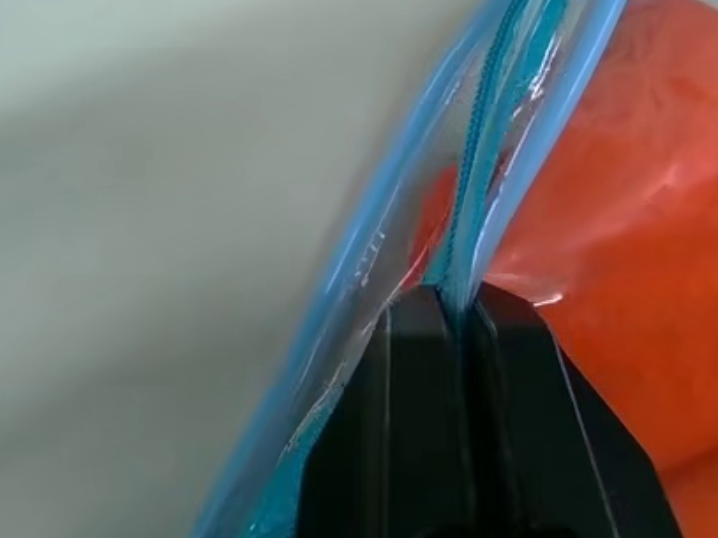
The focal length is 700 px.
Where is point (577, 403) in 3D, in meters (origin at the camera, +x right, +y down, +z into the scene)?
(0.022, 0.013, 0.068)

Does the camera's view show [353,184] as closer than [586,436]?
No

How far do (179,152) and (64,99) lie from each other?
2.5 centimetres

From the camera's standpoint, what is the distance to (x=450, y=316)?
8.1 centimetres

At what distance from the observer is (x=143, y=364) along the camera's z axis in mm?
129

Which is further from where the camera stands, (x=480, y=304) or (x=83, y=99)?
(x=83, y=99)

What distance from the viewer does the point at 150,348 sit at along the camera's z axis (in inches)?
5.12

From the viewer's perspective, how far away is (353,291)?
0.446ft

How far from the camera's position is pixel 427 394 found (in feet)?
0.221

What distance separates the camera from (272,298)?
0.138m

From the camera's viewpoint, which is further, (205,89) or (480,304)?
(205,89)

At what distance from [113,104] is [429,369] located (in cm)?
10.1

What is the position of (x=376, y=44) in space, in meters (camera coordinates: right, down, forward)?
(0.004, -0.051, 0.155)

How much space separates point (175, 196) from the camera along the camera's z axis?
0.457 ft

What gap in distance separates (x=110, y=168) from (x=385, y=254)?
0.057 m

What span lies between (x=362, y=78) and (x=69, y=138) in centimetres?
6.2

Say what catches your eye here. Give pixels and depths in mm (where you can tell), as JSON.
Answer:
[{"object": "clear plastic pouch", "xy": [577, 16]}, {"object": "pale table", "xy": [83, 120], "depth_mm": 139}]

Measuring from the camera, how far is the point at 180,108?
0.473ft
